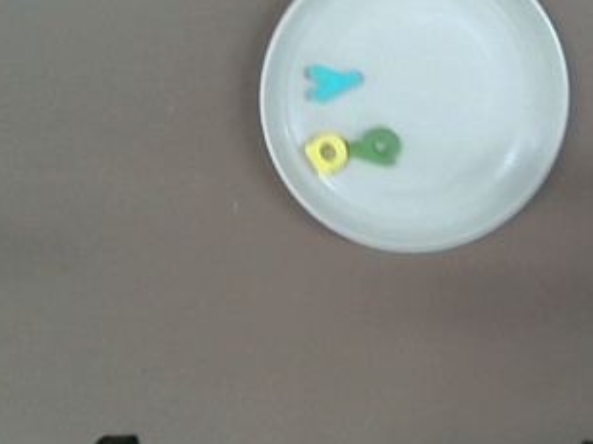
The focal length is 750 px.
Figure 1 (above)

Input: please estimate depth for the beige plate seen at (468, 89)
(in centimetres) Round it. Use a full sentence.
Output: Measured from the camera, the beige plate seen at (468, 89) is 48 centimeters away.
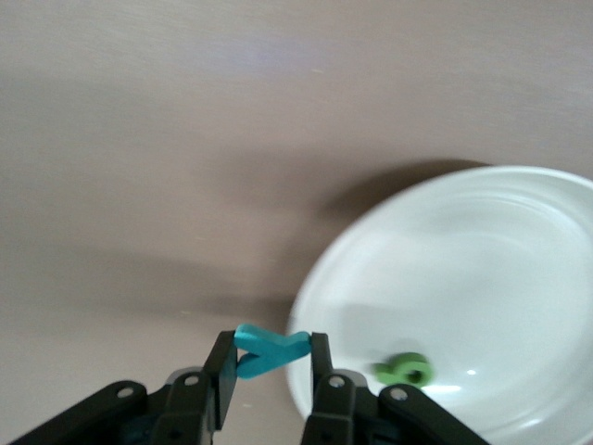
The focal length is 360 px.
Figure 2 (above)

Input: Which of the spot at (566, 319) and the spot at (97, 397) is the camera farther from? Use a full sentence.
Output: Ranking the spot at (566, 319) and the spot at (97, 397) by depth, the farther comes out as the spot at (566, 319).
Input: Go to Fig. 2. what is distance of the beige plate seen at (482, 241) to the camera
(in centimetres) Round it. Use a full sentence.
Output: The z-distance from the camera to the beige plate seen at (482, 241) is 19 centimeters.
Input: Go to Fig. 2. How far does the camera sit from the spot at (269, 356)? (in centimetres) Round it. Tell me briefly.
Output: The spot at (269, 356) sits 15 centimeters from the camera.
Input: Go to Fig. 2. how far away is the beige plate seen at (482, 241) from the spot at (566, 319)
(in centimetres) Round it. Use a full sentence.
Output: The spot at (566, 319) and the beige plate seen at (482, 241) are 7 centimeters apart.
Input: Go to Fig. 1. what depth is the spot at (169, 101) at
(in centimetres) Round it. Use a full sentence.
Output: The estimated depth of the spot at (169, 101) from the camera is 50 centimeters.
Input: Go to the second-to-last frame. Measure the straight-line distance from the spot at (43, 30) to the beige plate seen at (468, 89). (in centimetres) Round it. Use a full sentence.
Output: The Euclidean distance from the spot at (43, 30) to the beige plate seen at (468, 89) measures 27 centimeters.
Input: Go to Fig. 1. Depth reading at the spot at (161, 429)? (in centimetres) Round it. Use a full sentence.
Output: In camera coordinates, the spot at (161, 429) has a depth of 58 centimeters.
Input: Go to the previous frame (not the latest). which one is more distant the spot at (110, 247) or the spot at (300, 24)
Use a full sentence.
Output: As for the spot at (110, 247) and the spot at (300, 24), the farther away is the spot at (110, 247).
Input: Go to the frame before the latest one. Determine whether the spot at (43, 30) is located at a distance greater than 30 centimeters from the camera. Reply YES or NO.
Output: YES
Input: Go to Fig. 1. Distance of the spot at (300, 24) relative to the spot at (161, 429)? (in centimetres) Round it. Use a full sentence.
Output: The direct distance between the spot at (161, 429) and the spot at (300, 24) works out to 32 centimeters.
